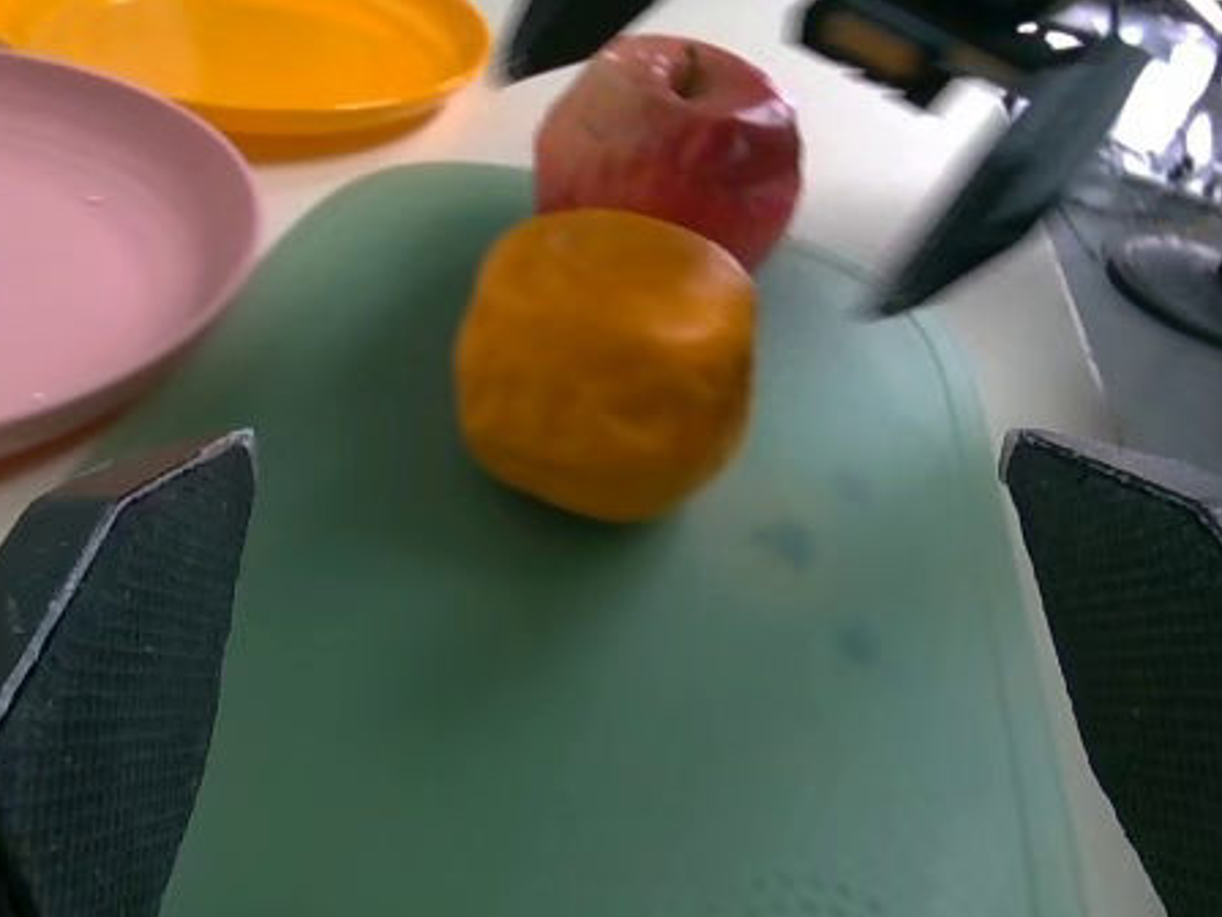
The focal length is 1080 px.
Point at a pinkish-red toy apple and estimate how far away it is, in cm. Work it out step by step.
Pixel: (675, 132)
Edges: (551, 107), (799, 174)
Size in pixels = √((799 - 551)² + (174 - 107)²) = 257 px
True size ≈ 7.0 cm
Depth = focal length · true size / size in pixels = 1080 · 7.0 / 257 = 29.4 cm
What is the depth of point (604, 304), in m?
0.215
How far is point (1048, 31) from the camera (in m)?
0.209
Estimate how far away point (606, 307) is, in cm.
21.5
